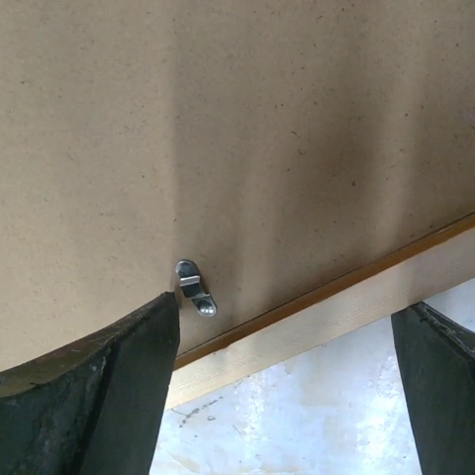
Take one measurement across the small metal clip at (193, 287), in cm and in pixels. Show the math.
Actual size ≈ 2.4 cm
Endpoints: (181, 261), (207, 316)
Size in the image = sqrt((207 - 181)^2 + (316 - 261)^2) = 61 px
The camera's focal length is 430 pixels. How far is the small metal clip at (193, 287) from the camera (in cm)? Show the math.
Depth = focal length * actual size / size in the image = 430 * 2.4 / 61 = 16.9 cm
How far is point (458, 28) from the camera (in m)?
0.110
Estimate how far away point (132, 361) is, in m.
0.101
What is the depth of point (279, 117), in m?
0.127
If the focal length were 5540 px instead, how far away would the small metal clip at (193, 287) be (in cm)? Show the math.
Depth = focal length * actual size / size in the image = 5540 * 2.4 / 61 = 218.0 cm
